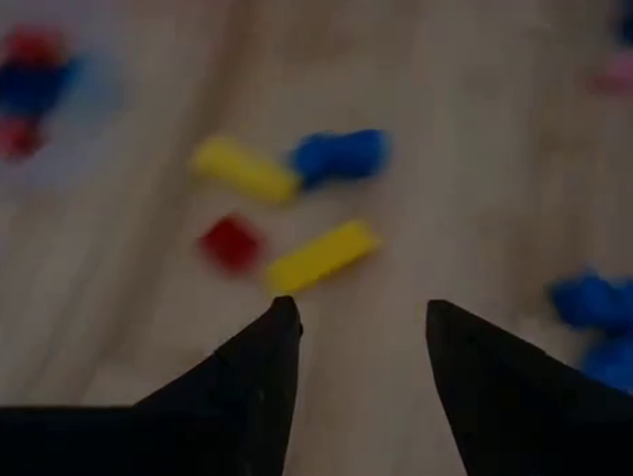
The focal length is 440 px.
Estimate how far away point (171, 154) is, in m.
0.326
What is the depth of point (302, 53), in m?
0.364
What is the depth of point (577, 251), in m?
0.333
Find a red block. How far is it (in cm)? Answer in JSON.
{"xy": [232, 242], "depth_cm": 28.7}
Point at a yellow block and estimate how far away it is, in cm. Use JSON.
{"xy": [350, 242], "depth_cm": 30.2}
